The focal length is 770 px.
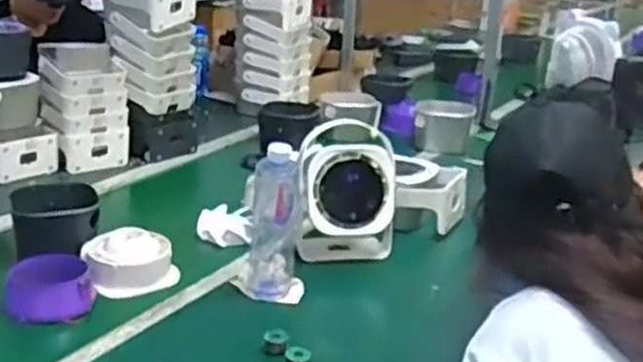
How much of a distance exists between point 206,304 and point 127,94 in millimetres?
728

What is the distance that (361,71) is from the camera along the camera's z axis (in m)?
2.61

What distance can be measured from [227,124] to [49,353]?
4.782 feet

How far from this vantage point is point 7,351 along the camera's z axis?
3.364ft

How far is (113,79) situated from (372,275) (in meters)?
0.74

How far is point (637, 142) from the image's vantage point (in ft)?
8.00

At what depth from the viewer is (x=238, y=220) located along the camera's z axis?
1.40 m

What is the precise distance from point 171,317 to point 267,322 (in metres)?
0.14

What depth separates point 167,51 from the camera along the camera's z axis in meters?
1.76

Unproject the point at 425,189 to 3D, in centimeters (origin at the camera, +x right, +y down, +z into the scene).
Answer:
(18.2, 1.4, 141.5)

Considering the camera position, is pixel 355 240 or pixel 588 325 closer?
pixel 588 325

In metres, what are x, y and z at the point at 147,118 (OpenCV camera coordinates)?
(-0.404, -0.144, 1.751)

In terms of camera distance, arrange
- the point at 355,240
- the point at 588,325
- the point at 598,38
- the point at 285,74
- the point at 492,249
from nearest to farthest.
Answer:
the point at 588,325 < the point at 492,249 < the point at 355,240 < the point at 285,74 < the point at 598,38

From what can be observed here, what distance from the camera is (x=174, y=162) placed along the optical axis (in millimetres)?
1803

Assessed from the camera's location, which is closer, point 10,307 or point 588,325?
point 588,325

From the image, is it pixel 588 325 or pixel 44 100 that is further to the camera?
pixel 44 100

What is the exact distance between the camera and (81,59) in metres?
1.68

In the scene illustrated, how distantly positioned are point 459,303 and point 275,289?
287mm

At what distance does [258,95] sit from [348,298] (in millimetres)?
1062

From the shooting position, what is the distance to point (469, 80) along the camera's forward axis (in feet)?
9.27

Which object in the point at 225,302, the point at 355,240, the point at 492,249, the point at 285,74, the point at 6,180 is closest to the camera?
the point at 492,249

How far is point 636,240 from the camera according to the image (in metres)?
0.89

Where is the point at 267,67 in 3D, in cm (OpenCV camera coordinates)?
(-15.1, -31.6, 214.2)
